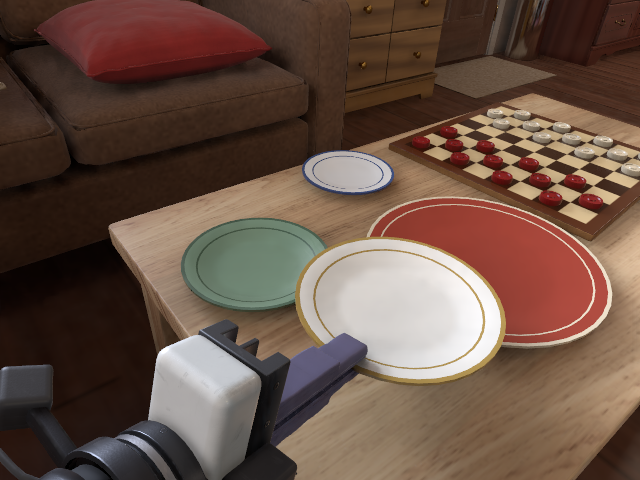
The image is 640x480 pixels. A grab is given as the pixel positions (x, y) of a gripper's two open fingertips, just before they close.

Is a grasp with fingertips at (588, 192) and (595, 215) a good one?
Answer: Yes

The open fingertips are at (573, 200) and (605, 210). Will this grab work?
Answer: Yes

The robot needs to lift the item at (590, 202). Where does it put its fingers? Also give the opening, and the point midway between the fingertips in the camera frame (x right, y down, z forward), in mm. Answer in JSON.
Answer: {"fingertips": [[571, 193], [610, 213]], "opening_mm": 62, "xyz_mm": [392, -53, 696]}

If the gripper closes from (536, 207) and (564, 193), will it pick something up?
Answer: Yes

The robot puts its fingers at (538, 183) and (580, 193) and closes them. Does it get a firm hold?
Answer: No

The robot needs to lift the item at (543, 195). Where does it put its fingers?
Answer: [[531, 195], [569, 205]]

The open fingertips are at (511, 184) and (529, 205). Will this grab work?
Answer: No

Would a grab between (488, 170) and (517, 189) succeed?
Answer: Yes

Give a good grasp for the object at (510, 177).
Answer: [[484, 176], [518, 183]]

